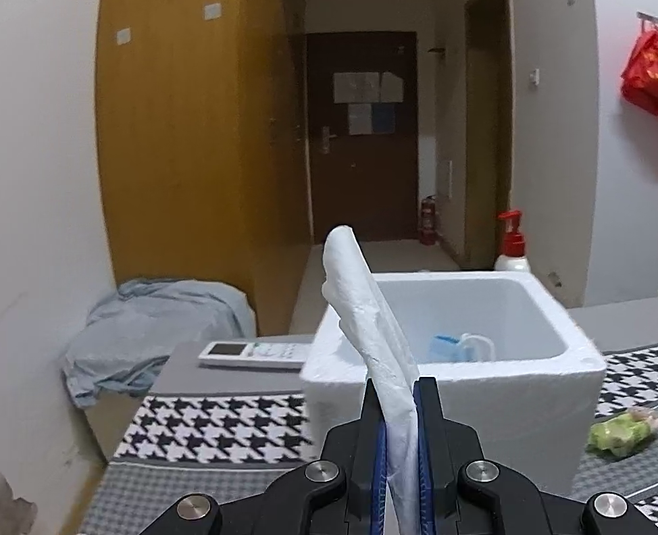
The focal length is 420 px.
Give me the depth of the spot at pixel 627,385. Use centimeters. Leave out the unit. -> 39.6
For this image, determine the depth of the spot at pixel 367,57. Use centimeters. Leave out the unit. -> 354.1
In terms of depth, which comes first from the camera: the spot at pixel 392,204 or the spot at pixel 551,354? -> spot at pixel 551,354
Give me the direct distance from the spot at pixel 551,354 to the spot at pixel 205,432. Use centimeters. Leave out the unit. -> 35.6
Depth to the spot at pixel 483,63, please. Use centimeters. Leave out the unit. -> 248.5
distance camera the spot at pixel 253,486
Use centimeters. Leave out the unit. -> 33.7
